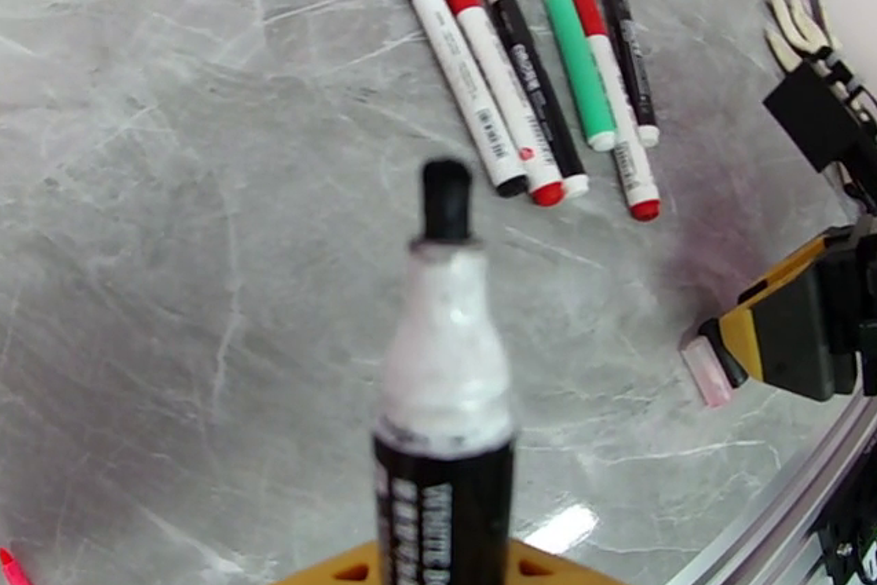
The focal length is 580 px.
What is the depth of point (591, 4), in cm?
29.9
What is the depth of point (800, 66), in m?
0.19
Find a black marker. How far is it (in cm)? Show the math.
Location: (445, 505)
Opposite edges: (377, 418), (514, 418)
Size in pixels = 514 − 377 = 137 px
True size ≈ 1.3 cm
Depth = focal length × true size ÷ size in pixels = 580 × 1.3 ÷ 137 = 5.5 cm
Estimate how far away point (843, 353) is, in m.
0.20
